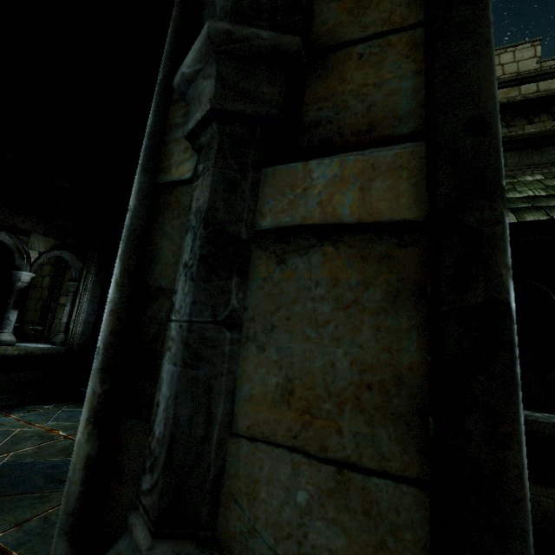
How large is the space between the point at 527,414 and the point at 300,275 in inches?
177

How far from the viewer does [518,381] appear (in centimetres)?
37

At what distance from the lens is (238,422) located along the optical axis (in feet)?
1.71

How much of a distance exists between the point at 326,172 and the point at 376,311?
0.99ft

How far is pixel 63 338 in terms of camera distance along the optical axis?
5387mm

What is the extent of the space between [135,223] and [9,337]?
577 cm

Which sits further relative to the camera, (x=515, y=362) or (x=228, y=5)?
(x=228, y=5)

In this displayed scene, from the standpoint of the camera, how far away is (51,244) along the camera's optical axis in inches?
204

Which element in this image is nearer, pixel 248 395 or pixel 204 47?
pixel 248 395

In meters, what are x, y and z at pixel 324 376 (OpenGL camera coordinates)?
(0.08, -0.17, -0.48)

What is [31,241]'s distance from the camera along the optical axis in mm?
4895

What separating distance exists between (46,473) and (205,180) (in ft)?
12.2

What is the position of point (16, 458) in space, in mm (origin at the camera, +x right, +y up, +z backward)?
(-2828, -1956, -3002)

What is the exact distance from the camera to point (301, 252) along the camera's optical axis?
0.55 m

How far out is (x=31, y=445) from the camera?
3328 millimetres

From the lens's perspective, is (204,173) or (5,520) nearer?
(204,173)

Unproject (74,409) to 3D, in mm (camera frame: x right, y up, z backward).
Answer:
(-3472, -2258, -4738)

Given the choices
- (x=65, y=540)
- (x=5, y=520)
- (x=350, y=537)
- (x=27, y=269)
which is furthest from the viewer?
(x=27, y=269)

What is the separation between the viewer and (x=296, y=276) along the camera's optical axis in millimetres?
546

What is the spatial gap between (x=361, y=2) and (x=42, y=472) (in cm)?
423

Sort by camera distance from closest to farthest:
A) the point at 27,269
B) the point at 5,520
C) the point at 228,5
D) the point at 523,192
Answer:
the point at 228,5 → the point at 5,520 → the point at 523,192 → the point at 27,269

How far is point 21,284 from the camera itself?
15.7 feet

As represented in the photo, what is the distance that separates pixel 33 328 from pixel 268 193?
8269 mm
